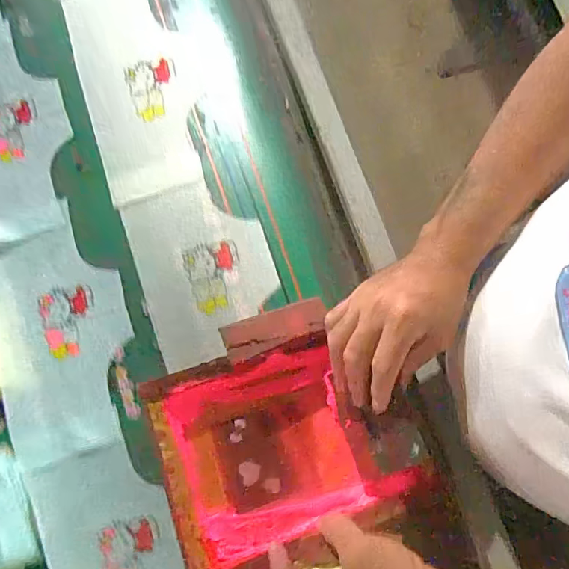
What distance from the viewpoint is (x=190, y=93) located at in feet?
2.175

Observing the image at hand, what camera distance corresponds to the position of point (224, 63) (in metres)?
0.686

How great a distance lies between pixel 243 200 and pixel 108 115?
0.684ft

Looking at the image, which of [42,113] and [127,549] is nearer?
[127,549]

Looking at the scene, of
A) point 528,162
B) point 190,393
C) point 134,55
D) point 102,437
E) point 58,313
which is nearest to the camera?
point 528,162

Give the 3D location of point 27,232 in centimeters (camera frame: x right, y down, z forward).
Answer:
(-30.6, -5.2, 63.8)

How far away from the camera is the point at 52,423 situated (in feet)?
1.783

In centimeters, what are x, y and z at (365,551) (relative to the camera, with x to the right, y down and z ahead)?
(6.5, 21.5, 33.4)

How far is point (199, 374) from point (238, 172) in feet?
0.912

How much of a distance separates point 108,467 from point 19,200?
35.7cm

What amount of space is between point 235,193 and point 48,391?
318 millimetres

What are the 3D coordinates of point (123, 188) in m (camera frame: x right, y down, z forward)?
(-0.186, -0.106, 0.620)

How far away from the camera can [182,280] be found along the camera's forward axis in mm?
576

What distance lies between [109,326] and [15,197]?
21.5cm

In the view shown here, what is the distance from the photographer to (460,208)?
41.2 cm

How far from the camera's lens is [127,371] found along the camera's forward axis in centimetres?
55.2

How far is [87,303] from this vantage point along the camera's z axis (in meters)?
0.594

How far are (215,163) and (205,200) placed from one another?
0.058 metres

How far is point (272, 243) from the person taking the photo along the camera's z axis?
57.4 centimetres

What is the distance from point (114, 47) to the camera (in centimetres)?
70.5

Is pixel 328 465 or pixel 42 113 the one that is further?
pixel 42 113

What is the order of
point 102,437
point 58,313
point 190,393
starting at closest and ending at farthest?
1. point 190,393
2. point 102,437
3. point 58,313

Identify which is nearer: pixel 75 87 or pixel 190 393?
pixel 190 393
